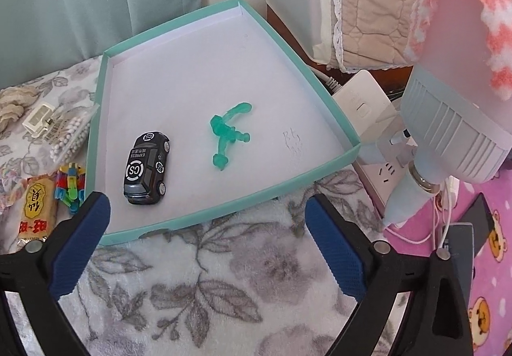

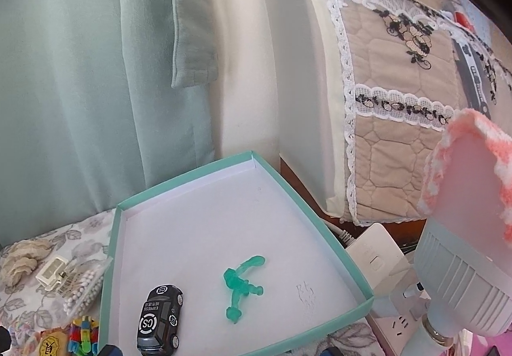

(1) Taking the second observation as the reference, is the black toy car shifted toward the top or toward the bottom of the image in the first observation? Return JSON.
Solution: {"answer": "toward the top"}
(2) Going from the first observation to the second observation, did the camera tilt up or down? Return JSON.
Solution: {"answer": "up"}
